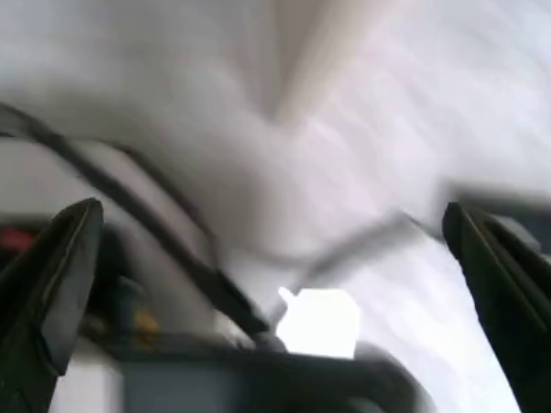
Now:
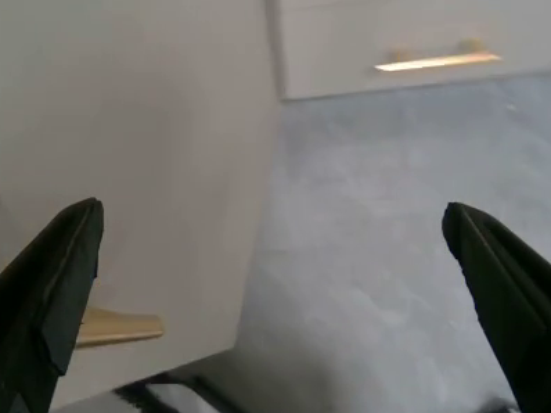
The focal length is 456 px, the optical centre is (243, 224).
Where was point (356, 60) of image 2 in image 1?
out of view
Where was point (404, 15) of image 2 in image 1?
out of view
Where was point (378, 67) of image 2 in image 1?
out of view
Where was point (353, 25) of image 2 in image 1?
out of view
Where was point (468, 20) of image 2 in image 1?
out of view
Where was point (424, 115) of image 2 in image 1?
out of view
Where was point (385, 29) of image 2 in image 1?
out of view
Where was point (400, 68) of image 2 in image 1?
out of view
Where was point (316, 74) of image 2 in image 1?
out of view
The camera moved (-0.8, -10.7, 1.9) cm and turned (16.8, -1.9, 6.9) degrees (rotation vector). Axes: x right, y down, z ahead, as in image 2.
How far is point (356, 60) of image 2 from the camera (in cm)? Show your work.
Same point in image 1: out of view, so can't triangulate
Depth by eye ≈ 58.4 cm
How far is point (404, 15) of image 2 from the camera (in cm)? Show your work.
Same point in image 1: out of view, so can't triangulate
Depth by eye ≈ 50.3 cm
